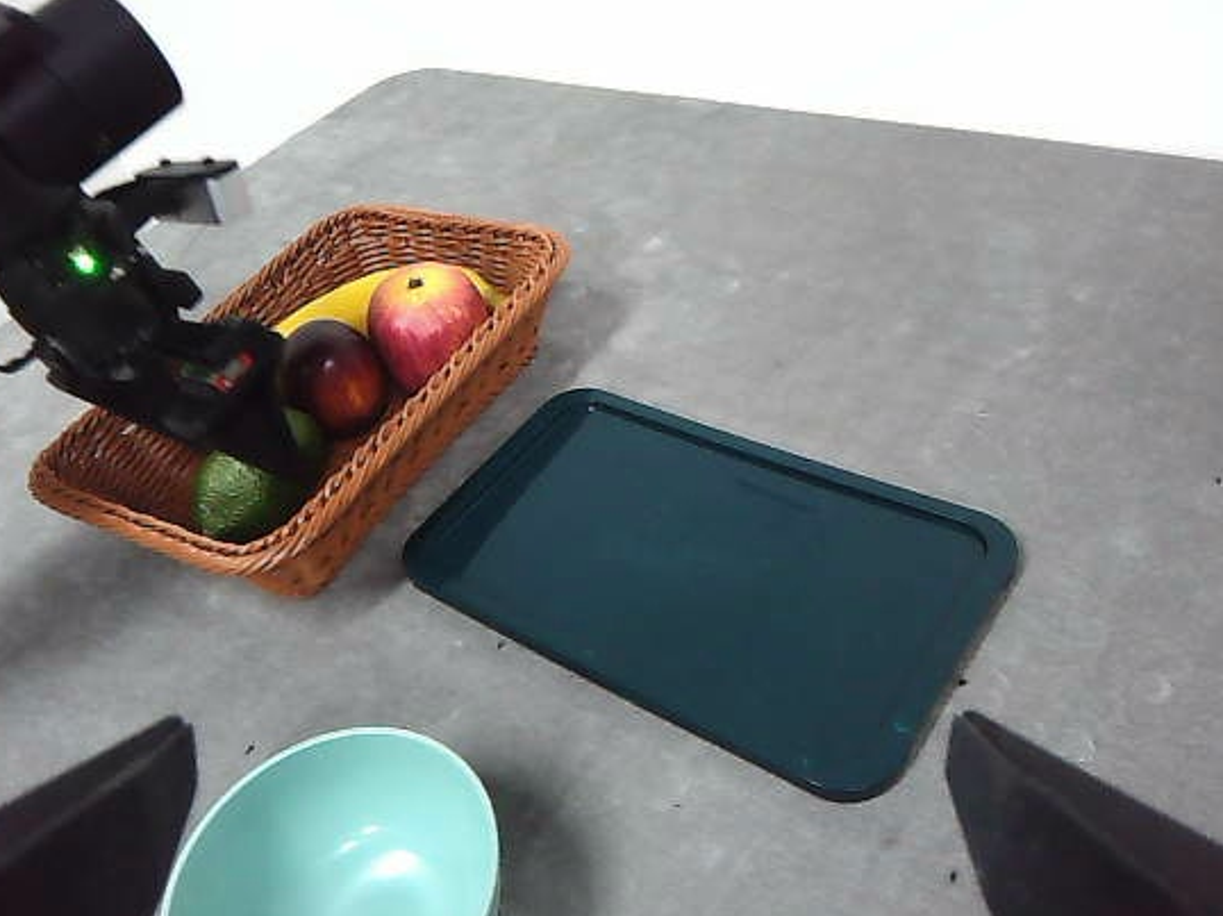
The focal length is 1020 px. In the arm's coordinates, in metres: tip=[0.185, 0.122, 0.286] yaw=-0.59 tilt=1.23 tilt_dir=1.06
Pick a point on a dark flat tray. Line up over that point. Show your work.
Dark flat tray: at (712, 585)
Spot straight below the gripper: below the picture
Gap right in the picture ≈ 0.011 m
Gap up in the picture ≈ 0.265 m
Picture right, in the arm's axes = (cos(yaw), sin(yaw)) = (cos(-0.59), sin(-0.59)) = (0.831, -0.556)
Picture up, in the arm's axes = (-sin(yaw), cos(yaw)) = (0.556, 0.831)
Move = gap right × picture right + gap up × picture up = 0.011 × (0.831, -0.556) + 0.265 × (0.556, 0.831) = (0.156, 0.214) m
Goal = tip + move = (0.185, 0.122) + (0.156, 0.214) = (0.341, 0.336) m
Length of the move = √(0.156² + 0.214²) = 0.265 m
Already lined up (within 0.02 m)? 0.265 ≥ 0.02, so no
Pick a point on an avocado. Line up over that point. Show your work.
Avocado: at (239, 494)
Spot straight below the gripper: below the picture
Gap right in the picture ≈ -0.221 m
Gap up in the picture ≈ 0.328 m
Picture right, in the arm's axes = (cos(yaw), sin(yaw)) = (cos(-0.59), sin(-0.59)) = (0.831, -0.556)
Picture up, in the arm's axes = (-sin(yaw), cos(yaw)) = (0.556, 0.831)
Move = gap right × picture right + gap up × picture up = -0.221 × (0.831, -0.556) + 0.328 × (0.556, 0.831) = (-0.001, 0.395) m
Goal = tip + move = (0.185, 0.122) + (-0.001, 0.395) = (0.184, 0.517) m
Length of the move = √((-0.001)² + 0.395²) = 0.395 m
Already lined up (within 0.02 m)? 0.395 ≥ 0.02, so no
